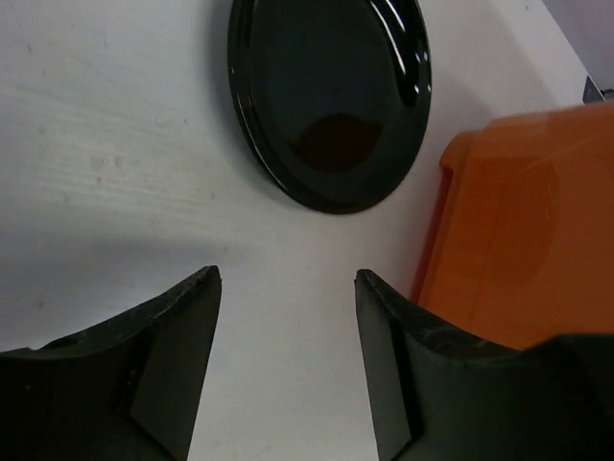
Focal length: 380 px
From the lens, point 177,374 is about 10.1 cm away.
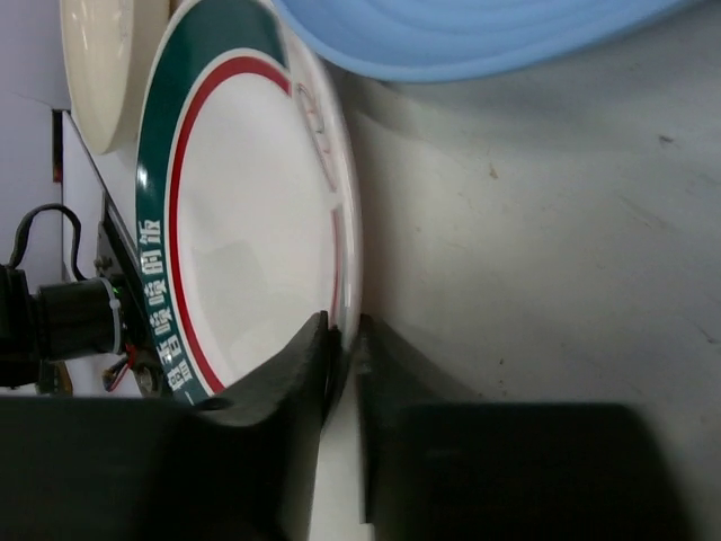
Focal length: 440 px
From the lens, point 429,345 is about 13.0 cm away.
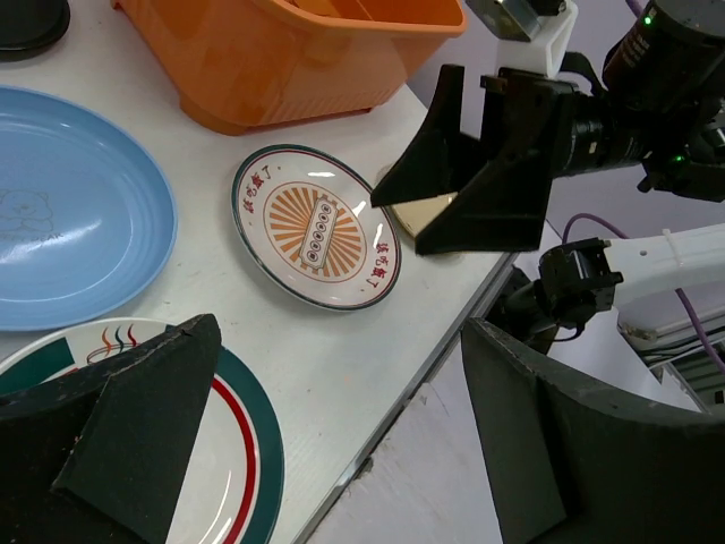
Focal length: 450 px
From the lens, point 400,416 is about 42.9 cm away.
